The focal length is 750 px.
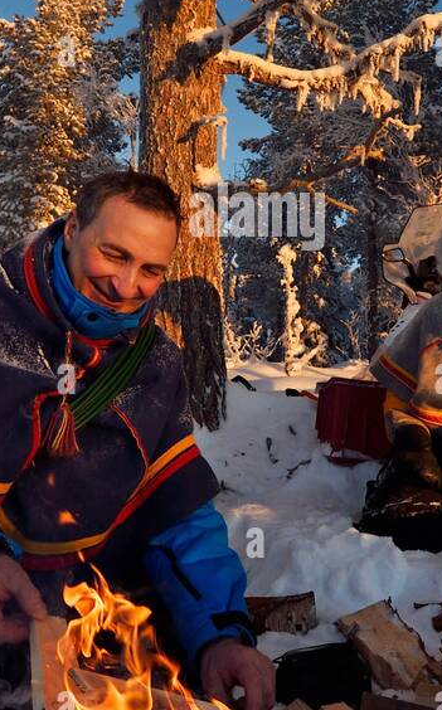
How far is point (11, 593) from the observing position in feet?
7.82

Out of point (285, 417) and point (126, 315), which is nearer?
point (126, 315)

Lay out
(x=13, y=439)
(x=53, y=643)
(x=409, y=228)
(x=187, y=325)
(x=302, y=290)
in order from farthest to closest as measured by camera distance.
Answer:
(x=302, y=290) > (x=187, y=325) > (x=409, y=228) > (x=13, y=439) > (x=53, y=643)

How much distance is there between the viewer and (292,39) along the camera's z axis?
80.7 feet

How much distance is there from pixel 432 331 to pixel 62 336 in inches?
132

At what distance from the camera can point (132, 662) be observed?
9.01ft

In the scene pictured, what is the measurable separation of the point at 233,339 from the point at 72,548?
49.4 ft

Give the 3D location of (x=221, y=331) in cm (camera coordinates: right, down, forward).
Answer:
(1, -27, 763)

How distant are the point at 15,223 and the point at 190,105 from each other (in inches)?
608

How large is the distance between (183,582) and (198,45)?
5.74 metres

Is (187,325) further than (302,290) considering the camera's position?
No

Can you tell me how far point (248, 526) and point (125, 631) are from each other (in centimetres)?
217

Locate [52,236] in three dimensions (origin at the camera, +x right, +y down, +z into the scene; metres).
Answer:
(-0.66, -0.48, 2.98)

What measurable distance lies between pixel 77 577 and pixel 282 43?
24.6m

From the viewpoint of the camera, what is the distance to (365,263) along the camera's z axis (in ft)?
80.4

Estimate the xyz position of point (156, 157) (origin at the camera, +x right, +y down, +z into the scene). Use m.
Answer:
(-0.65, -2.04, 7.55)

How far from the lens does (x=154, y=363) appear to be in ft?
10.4

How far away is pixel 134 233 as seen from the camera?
270 centimetres

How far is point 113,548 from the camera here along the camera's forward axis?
3193mm

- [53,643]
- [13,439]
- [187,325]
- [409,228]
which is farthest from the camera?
[187,325]

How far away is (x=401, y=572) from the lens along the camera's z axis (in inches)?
162

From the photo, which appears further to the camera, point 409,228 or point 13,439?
point 409,228

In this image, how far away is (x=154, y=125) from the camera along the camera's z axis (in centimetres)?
753
